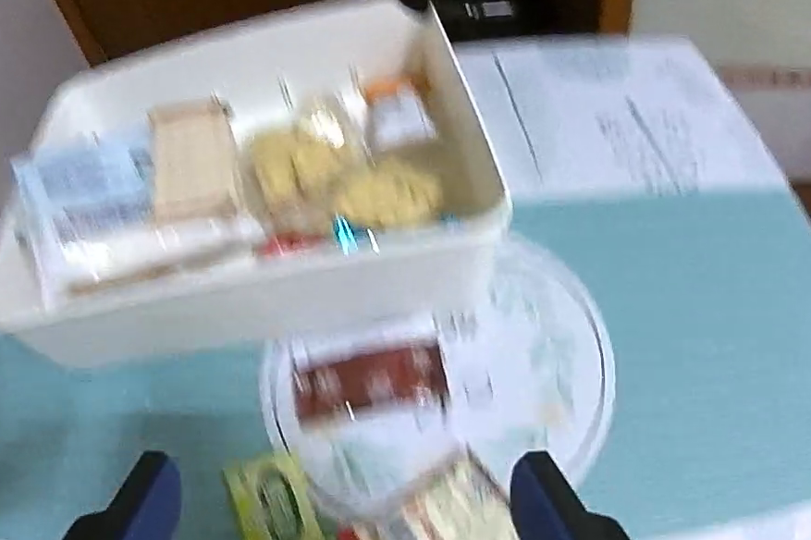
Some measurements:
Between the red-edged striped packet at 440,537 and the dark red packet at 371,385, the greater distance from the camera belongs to the dark red packet.
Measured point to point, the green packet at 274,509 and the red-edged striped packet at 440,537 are 85 mm apart.
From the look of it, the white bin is 293 mm from the camera.
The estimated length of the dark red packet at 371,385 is 88 mm.
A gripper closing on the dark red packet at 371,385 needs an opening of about 38 mm.
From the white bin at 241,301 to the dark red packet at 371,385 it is 83 mm.
